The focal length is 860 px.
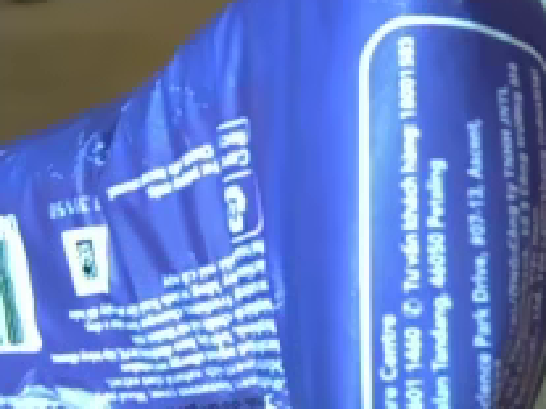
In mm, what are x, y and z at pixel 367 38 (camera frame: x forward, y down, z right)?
(67, -13, 8)

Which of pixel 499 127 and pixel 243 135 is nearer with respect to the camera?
pixel 499 127

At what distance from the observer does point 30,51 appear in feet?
2.986

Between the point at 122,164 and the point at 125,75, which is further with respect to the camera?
the point at 125,75

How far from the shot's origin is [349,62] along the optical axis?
68 mm

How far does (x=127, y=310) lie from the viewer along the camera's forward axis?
0.374 ft

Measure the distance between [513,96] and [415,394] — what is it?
2.4 cm

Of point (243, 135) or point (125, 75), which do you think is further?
point (125, 75)

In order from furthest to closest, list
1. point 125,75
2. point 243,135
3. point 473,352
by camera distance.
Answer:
1. point 125,75
2. point 243,135
3. point 473,352

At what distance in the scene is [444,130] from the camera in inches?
2.49

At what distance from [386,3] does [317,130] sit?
0.47 inches

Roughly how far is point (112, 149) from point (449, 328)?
0.065 meters

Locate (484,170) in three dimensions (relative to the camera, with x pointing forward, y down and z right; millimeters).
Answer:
(63, -3, 16)

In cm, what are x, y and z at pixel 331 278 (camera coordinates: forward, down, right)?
(6.8, 0.6, 0.5)

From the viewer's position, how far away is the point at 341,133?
0.068 metres

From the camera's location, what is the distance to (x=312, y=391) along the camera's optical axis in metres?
0.071

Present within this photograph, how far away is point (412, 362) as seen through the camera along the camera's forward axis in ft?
0.207

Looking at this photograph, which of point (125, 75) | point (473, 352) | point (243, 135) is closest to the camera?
point (473, 352)

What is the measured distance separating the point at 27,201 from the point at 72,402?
2.9 centimetres

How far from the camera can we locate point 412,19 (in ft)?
0.213

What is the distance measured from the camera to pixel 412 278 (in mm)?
63
